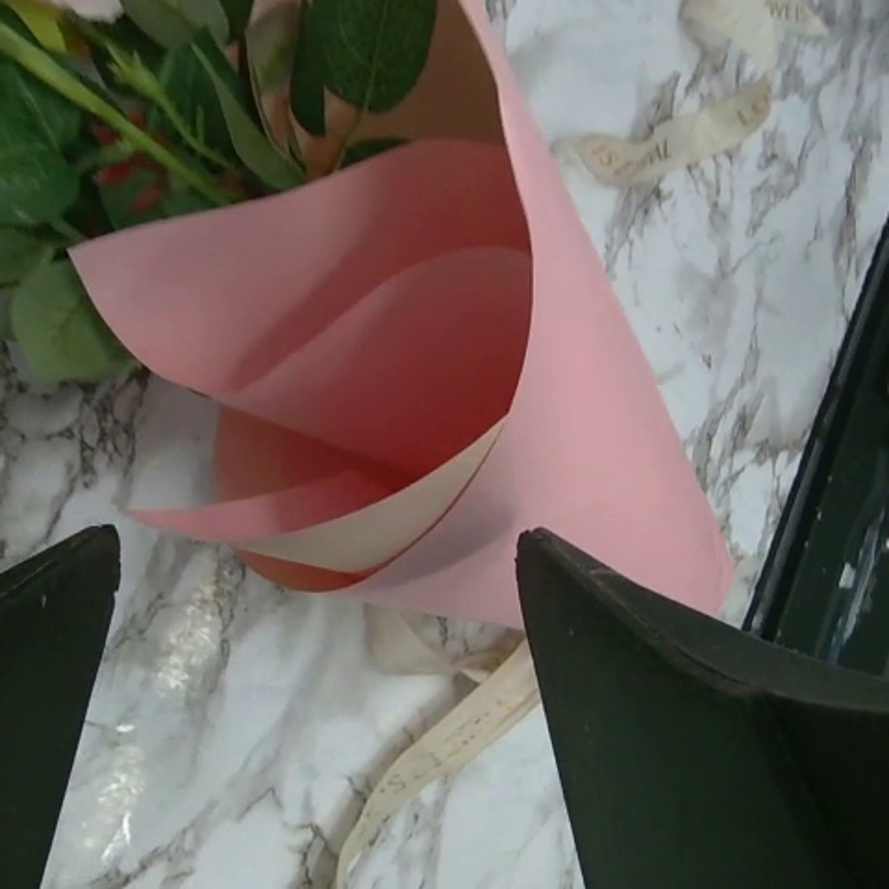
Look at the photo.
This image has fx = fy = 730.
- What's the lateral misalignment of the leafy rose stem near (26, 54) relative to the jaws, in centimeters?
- Left by 7.1 cm
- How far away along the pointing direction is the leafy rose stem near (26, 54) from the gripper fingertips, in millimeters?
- 104 mm
